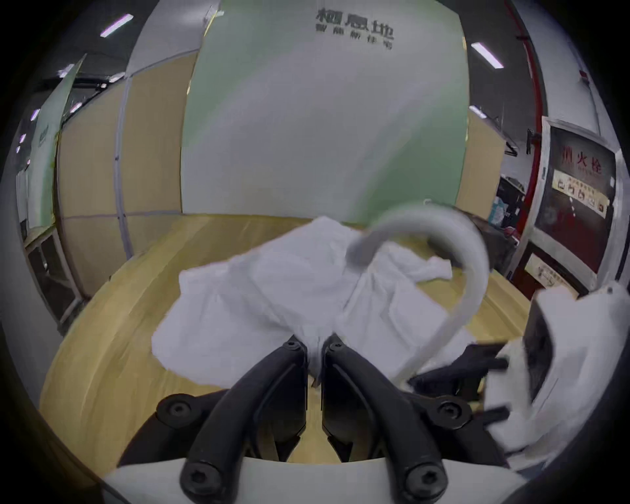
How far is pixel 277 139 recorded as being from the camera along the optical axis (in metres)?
0.529

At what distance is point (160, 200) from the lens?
0.555 meters

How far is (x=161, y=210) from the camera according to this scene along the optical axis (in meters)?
0.572

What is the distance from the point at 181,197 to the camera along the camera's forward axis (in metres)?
0.565

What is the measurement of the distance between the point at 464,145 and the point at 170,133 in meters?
1.195

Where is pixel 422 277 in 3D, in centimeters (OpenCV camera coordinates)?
(25.3, 5.9, 39.3)

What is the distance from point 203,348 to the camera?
186 mm

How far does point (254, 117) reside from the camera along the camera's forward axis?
0.485 m

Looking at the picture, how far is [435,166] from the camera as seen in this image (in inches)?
23.71

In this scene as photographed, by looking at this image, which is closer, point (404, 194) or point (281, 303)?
point (281, 303)

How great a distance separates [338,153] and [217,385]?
2.176ft

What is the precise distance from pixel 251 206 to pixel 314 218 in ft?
0.751

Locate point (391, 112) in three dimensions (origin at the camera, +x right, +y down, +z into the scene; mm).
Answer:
(274, -501, 508)

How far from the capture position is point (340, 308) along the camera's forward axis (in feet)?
0.912

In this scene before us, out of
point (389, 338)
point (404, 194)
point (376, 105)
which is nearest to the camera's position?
point (389, 338)

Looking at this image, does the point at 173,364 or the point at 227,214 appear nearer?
the point at 173,364

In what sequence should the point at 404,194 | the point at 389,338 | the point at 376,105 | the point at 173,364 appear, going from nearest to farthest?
the point at 173,364, the point at 389,338, the point at 376,105, the point at 404,194

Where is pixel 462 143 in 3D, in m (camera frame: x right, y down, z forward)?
(0.646, -0.480, 0.553)

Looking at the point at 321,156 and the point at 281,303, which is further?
the point at 321,156

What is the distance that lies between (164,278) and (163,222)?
1.185 feet

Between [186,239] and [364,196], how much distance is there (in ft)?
1.953

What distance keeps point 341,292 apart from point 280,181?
0.448 m

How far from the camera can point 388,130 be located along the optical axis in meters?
0.539
